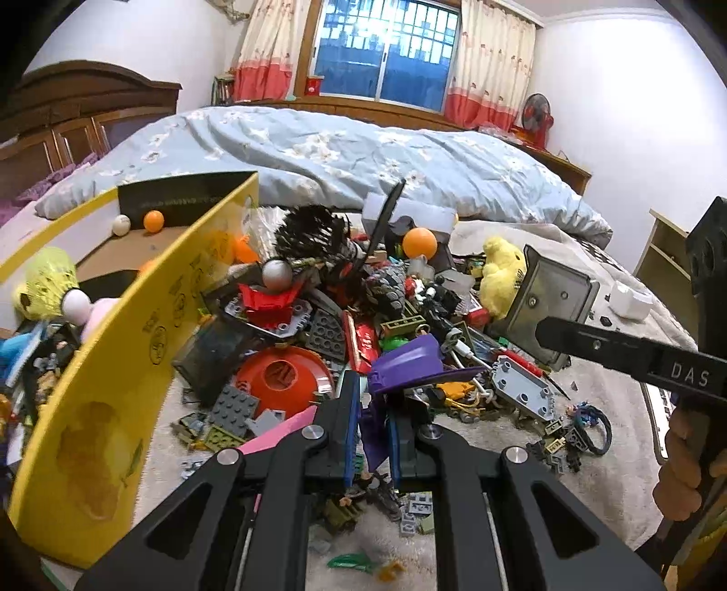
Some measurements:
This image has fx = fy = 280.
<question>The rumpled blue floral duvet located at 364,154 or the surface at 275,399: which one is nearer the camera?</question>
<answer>the surface at 275,399</answer>
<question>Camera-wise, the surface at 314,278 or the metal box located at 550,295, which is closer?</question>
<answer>the metal box located at 550,295</answer>
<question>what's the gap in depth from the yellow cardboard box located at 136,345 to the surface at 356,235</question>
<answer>29.4cm</answer>
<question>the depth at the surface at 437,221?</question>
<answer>31.6cm</answer>
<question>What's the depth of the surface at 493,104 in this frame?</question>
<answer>207.7cm</answer>
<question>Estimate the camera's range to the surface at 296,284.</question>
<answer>22.0cm</answer>
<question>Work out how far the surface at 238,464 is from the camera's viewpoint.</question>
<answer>6.2cm</answer>
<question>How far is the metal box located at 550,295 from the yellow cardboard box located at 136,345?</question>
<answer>24.9cm</answer>
